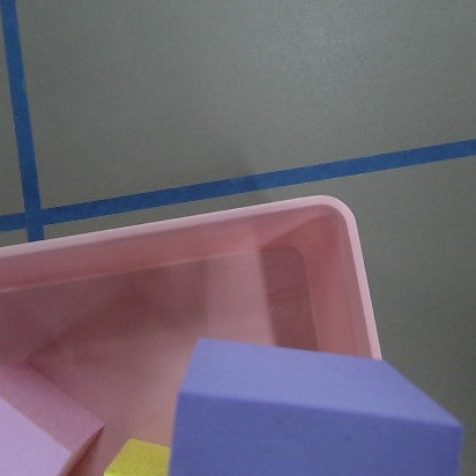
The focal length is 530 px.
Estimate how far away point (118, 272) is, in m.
0.32
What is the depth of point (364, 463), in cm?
10.5
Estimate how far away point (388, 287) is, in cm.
31.9
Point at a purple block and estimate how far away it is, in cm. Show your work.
Pixel: (277, 422)
Opposite edges: (176, 418), (454, 418)
Apparent size = 454 − 176 = 278 px
True size ≈ 5.6 cm
Depth = focal length × true size / apparent size = 530 × 5.6 / 278 = 10.7 cm
